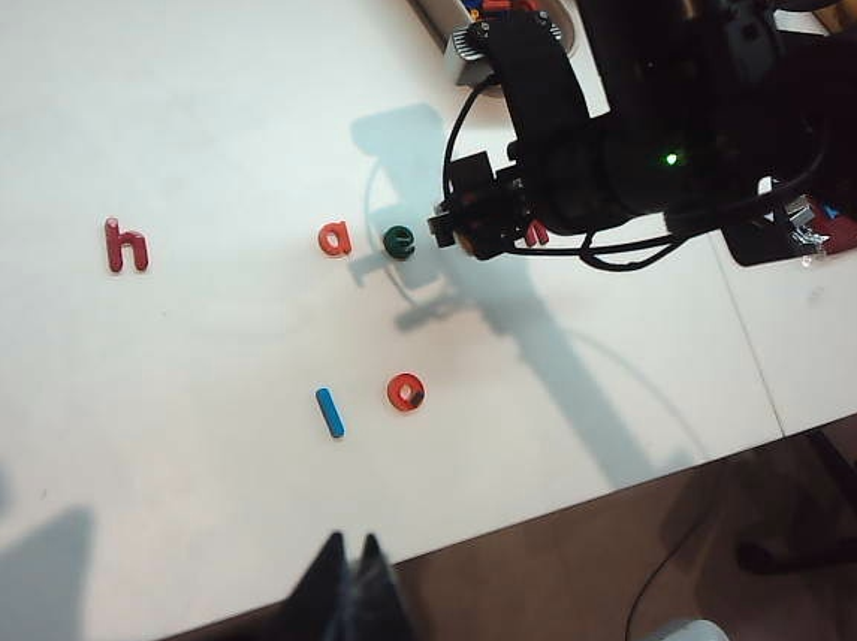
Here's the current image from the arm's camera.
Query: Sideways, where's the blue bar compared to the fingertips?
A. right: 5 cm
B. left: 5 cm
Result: B. left: 5 cm
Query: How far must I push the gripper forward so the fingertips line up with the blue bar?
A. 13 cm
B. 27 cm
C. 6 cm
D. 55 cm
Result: B. 27 cm
